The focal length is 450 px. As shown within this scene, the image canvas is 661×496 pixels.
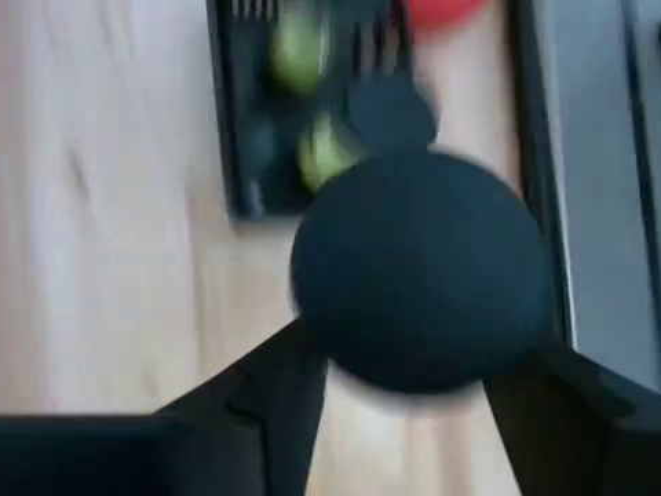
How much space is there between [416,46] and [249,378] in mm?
296

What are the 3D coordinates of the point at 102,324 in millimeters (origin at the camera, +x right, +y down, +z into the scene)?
(-118, 40, 239)

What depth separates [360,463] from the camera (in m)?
0.286

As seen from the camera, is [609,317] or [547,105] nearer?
[547,105]

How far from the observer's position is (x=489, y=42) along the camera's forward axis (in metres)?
0.329

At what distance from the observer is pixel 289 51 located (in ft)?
0.860

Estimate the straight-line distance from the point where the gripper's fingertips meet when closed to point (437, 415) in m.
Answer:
0.229

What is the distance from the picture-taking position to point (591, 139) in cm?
35.9

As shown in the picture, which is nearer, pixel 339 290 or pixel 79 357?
pixel 339 290

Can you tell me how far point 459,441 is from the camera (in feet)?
1.025

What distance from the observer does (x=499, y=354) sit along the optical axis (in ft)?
0.241

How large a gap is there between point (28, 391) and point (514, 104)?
14.13 inches

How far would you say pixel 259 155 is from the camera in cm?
26.2

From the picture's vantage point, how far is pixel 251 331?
0.265 metres

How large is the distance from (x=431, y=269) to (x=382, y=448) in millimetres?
253

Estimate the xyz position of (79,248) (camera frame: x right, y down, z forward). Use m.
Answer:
(-0.128, 0.000, 0.236)

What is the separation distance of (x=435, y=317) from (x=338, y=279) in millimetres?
18

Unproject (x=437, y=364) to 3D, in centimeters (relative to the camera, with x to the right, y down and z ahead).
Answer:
(1.8, 1.9, 7.3)

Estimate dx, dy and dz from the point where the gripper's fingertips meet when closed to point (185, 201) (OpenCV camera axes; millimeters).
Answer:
(-98, -45, 147)

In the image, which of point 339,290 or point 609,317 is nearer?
point 339,290

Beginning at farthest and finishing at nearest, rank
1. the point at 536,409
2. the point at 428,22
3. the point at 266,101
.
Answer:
the point at 428,22 > the point at 266,101 > the point at 536,409

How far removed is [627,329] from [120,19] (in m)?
0.439

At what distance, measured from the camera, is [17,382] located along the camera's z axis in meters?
0.226

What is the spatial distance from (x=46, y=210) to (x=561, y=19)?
15.16 inches

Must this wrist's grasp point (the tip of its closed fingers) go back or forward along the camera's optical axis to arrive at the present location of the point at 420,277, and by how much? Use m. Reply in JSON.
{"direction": "back", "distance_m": 0.033}

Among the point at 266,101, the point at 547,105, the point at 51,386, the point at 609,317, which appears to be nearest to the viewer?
the point at 51,386

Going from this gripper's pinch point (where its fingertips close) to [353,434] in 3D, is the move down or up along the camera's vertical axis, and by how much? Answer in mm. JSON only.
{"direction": "down", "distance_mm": 100}
